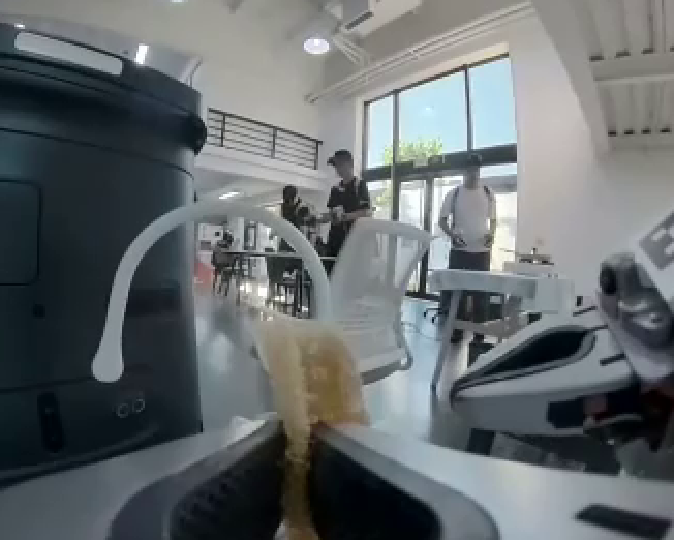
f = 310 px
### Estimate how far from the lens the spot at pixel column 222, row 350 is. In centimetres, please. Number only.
259.3

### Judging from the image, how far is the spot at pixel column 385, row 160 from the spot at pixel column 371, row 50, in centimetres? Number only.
231.5

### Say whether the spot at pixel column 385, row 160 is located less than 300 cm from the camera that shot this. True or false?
false

